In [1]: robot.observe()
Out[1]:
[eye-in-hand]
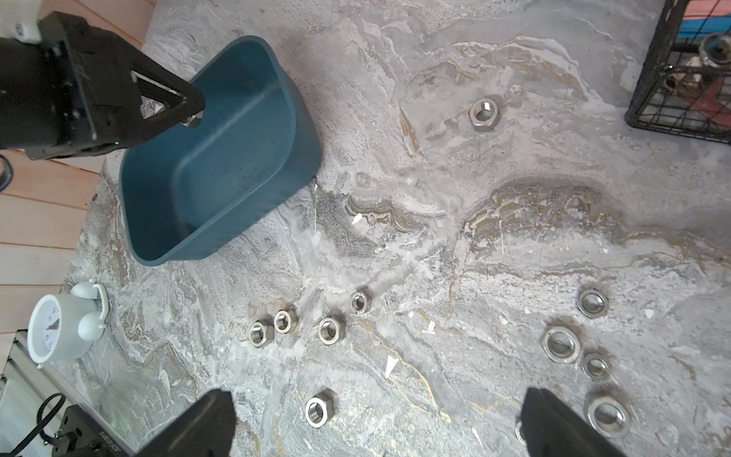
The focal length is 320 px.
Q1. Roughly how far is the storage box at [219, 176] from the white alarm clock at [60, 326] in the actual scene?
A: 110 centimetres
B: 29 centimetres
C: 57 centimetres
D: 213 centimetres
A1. B

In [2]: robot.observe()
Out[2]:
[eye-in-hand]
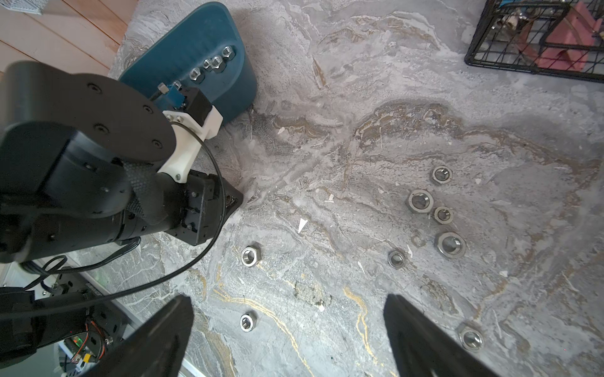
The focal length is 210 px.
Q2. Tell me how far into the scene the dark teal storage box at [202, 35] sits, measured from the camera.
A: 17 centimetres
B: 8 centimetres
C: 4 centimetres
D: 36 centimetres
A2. D

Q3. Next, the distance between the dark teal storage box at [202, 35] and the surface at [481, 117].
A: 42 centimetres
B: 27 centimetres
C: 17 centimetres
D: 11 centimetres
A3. A

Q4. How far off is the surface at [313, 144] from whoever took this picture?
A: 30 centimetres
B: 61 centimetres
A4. A

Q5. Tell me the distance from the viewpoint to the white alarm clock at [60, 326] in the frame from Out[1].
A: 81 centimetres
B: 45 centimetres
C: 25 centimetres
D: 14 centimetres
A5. B

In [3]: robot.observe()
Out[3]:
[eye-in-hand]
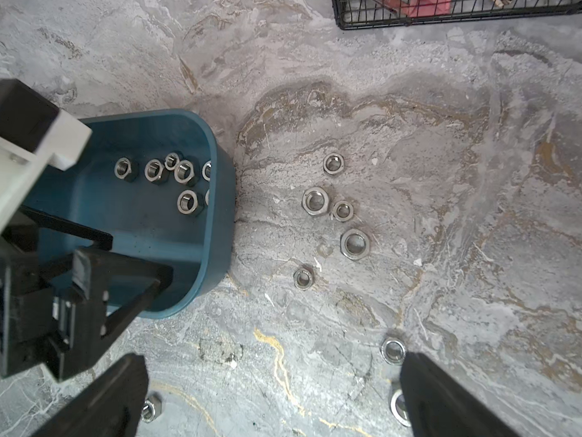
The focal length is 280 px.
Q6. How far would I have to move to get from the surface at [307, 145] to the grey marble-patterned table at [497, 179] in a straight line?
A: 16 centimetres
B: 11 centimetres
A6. A

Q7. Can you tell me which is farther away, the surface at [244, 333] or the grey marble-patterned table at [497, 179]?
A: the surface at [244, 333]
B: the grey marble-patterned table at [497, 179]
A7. A

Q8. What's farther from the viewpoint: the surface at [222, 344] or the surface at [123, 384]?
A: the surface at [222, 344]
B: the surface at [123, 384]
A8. A

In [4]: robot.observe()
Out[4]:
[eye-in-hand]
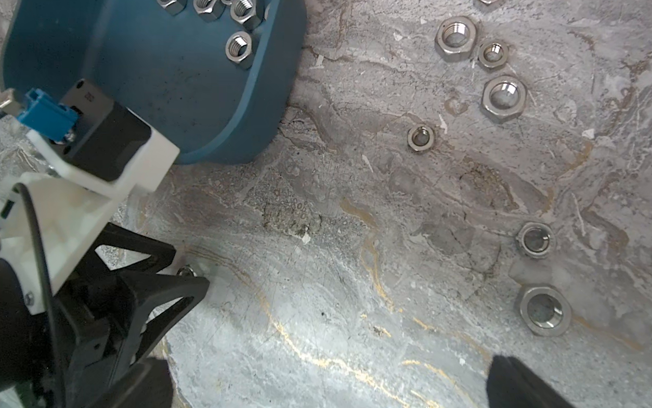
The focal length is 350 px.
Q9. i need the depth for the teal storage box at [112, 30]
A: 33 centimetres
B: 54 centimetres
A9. A

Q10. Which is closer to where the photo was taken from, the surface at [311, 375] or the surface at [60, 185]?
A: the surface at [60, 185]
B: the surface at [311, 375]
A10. A

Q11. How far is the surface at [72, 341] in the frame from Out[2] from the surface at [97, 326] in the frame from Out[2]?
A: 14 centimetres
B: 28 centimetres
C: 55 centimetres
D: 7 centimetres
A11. D

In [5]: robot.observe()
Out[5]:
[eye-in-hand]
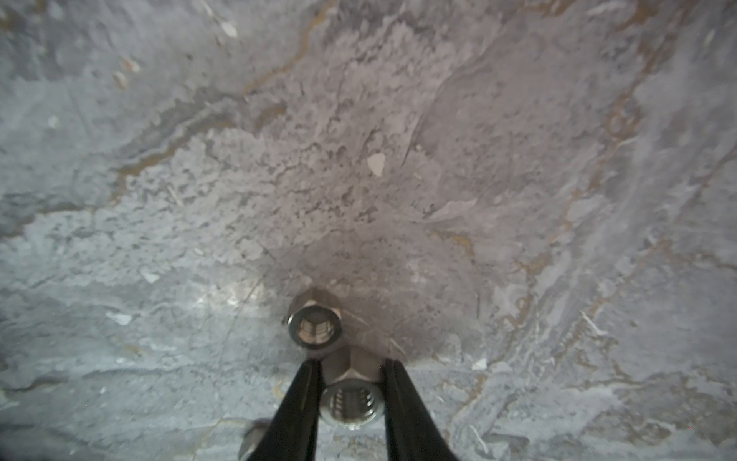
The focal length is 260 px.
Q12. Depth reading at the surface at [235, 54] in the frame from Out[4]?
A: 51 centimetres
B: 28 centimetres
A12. B

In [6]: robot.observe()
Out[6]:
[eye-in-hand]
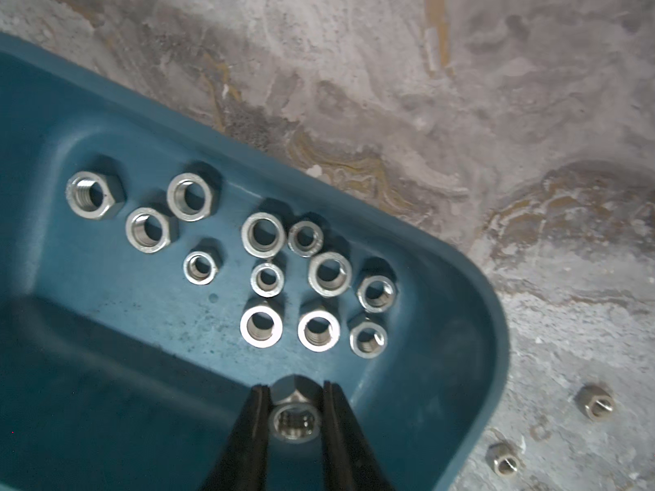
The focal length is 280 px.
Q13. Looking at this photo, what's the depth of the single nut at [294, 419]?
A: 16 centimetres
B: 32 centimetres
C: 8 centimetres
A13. C

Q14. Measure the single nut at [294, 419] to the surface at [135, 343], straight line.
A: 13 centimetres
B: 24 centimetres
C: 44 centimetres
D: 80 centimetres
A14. A

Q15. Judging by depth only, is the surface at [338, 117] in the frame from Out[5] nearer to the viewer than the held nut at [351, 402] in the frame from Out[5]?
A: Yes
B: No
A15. A

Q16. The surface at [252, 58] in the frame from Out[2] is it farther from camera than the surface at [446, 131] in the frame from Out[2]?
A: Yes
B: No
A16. A

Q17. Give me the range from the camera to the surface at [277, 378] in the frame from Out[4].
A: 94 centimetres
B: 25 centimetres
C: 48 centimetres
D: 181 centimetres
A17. B

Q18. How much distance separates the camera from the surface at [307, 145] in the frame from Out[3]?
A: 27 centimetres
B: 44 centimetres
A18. A

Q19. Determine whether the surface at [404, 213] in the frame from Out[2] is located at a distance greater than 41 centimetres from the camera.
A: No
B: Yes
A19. A

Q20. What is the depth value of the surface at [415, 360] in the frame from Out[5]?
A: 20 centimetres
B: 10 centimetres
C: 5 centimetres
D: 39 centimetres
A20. B

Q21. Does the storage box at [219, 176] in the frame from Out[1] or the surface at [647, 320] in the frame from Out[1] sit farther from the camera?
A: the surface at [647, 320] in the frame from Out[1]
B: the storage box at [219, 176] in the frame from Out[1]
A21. B

